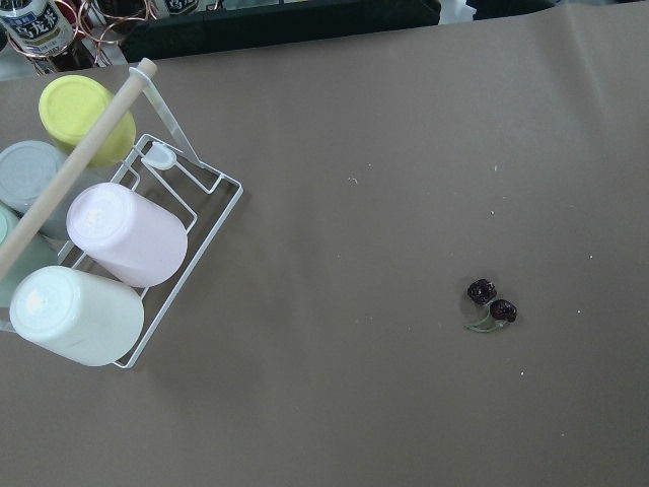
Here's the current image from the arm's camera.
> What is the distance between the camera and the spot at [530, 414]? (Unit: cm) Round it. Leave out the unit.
48
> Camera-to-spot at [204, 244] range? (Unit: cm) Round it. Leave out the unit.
52
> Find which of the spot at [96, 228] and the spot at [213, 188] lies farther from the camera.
spot at [213, 188]
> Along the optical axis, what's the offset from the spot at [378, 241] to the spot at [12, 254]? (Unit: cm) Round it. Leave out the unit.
-18
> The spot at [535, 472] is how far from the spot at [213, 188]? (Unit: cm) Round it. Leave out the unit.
45
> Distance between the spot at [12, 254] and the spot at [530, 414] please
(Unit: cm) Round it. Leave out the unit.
49
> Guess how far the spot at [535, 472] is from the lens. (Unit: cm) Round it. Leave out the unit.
47
